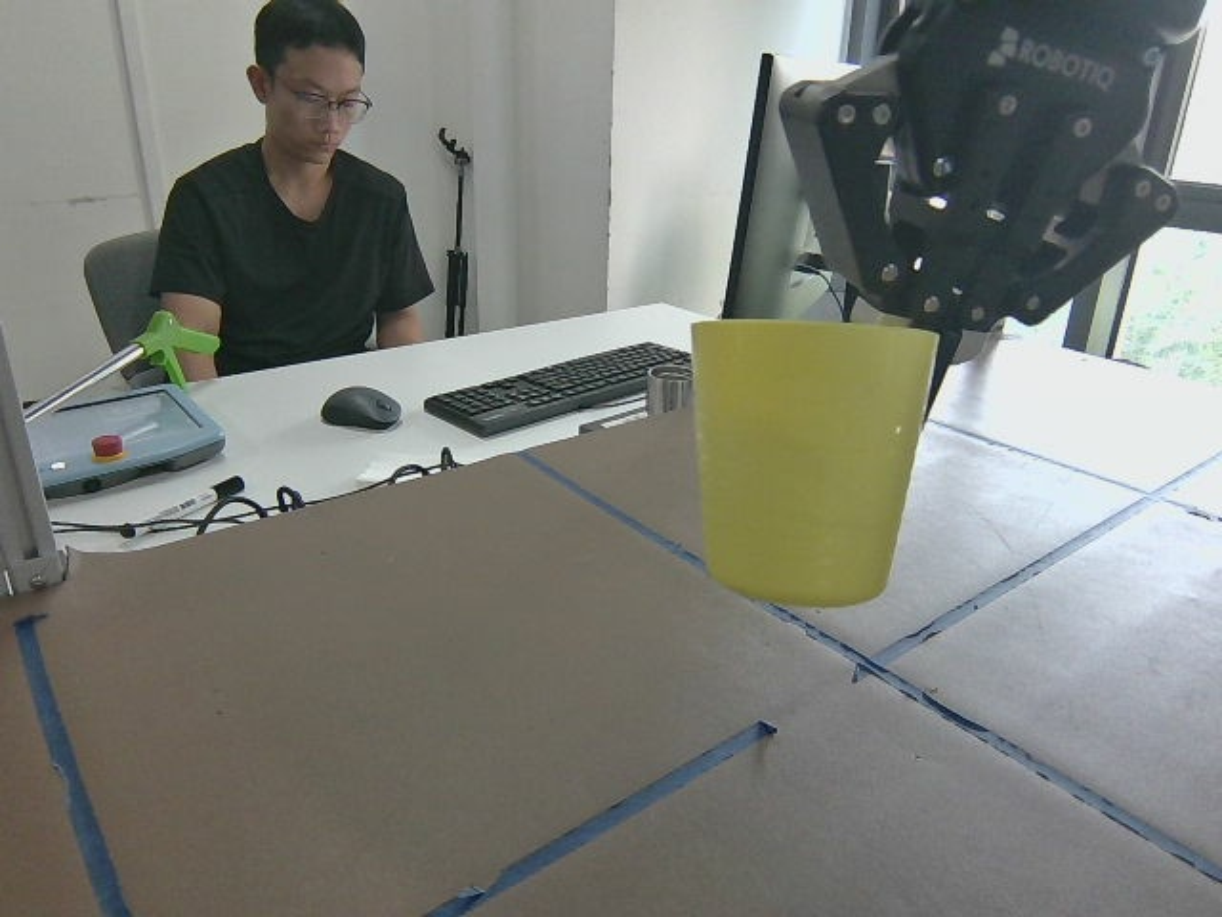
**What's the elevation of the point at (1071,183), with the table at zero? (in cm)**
29.6

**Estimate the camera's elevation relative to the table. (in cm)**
32.2

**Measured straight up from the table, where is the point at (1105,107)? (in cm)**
31.8

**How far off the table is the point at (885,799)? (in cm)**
0.0

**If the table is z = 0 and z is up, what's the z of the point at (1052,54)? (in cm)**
33.1

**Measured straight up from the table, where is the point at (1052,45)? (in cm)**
33.4

